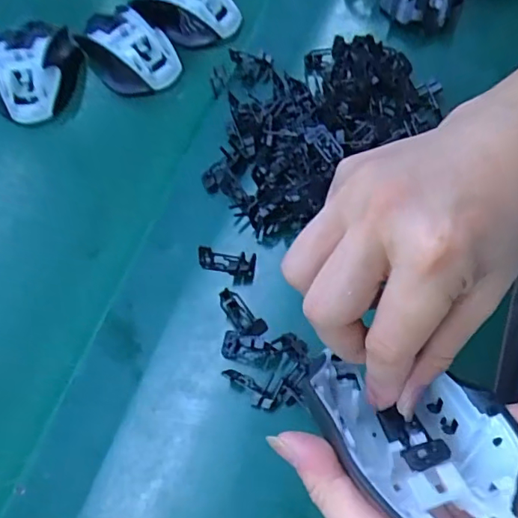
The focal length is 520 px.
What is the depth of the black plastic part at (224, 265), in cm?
42.1
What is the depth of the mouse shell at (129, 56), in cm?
52.9
